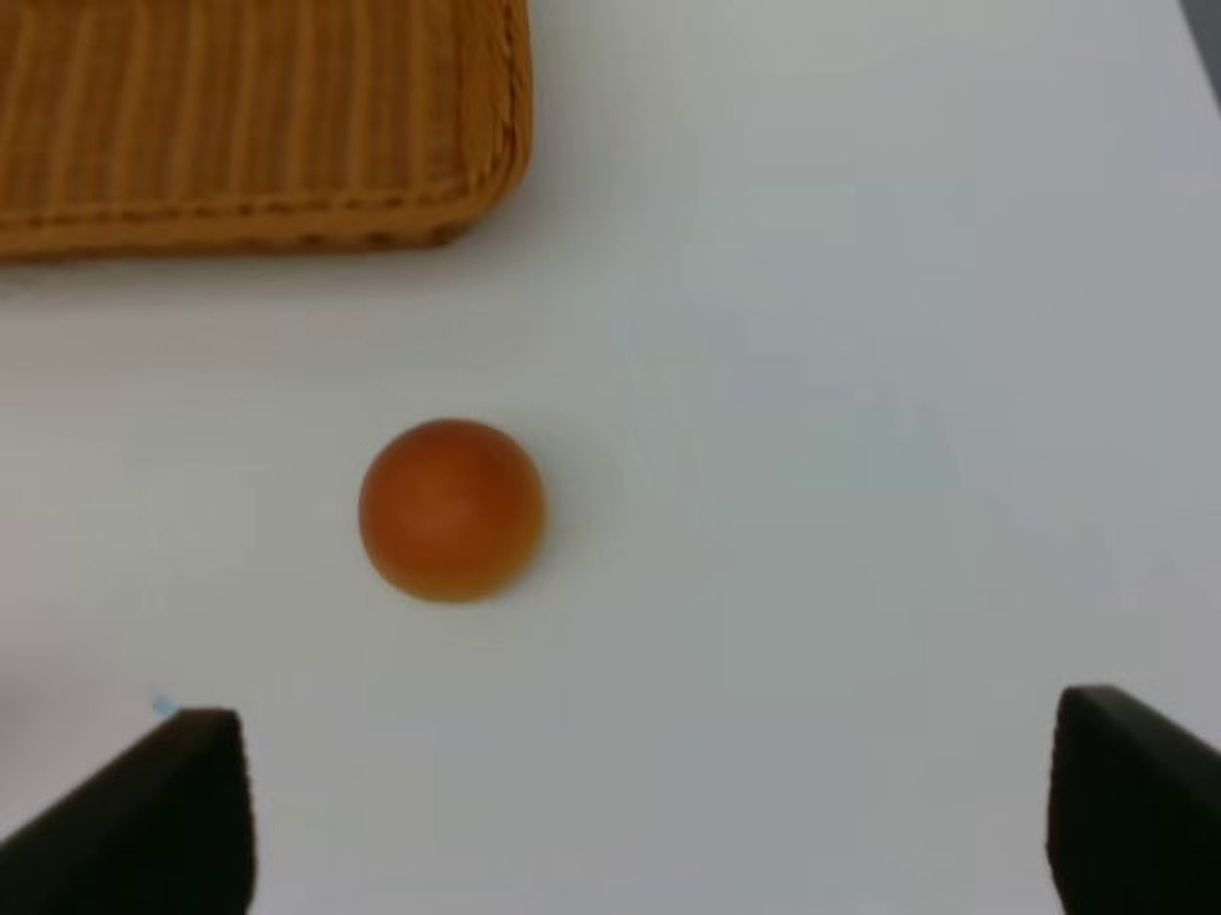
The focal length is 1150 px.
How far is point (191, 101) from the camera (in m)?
0.491
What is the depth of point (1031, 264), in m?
0.465
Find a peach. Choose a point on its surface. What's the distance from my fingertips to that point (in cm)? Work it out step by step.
Where the fingertips would meet: at (651, 761), depth ≈ 12.0 cm
Peach: at (453, 508), depth ≈ 38.0 cm
Forward = object depth − fingertip depth = 38.0 − 12.0 = 26.0 cm
Right of the fingertips ≈ -5.5 cm
Down from the fingertips ≈ -1.7 cm
Distance = √(forward² + right² + down²) = √(26.0² + (-5.5)² + (-1.7)²) = 26.6 cm
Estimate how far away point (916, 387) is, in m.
0.445
